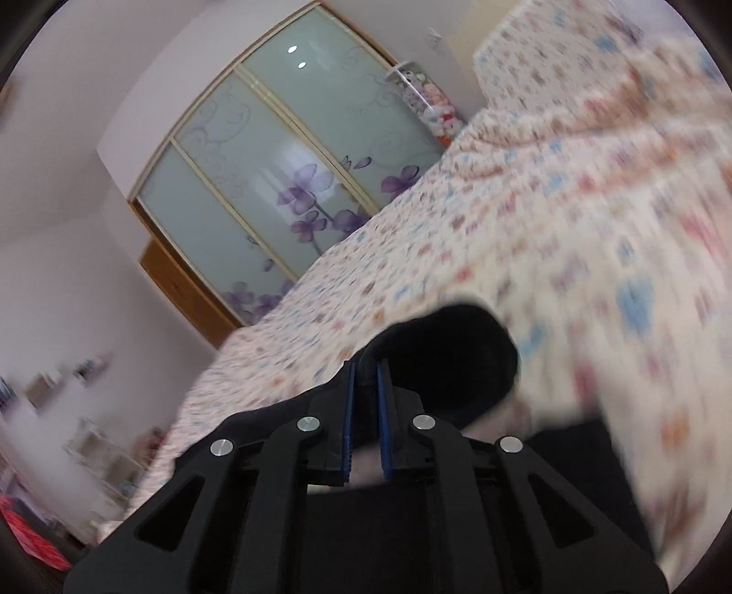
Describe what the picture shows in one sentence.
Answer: A gripper is near a black cloth item on a bed with a colourful patterned cover, in a tilted view of a bedroom with a sliding-door wardrobe.
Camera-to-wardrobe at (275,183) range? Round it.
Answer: 7 ft
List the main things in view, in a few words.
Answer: Gripper, black cloth, bed, wardrobe, wall shelves
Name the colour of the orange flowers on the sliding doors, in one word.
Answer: Purple
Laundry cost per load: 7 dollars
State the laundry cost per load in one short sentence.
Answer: The laundry cost is 7 dollars per load.
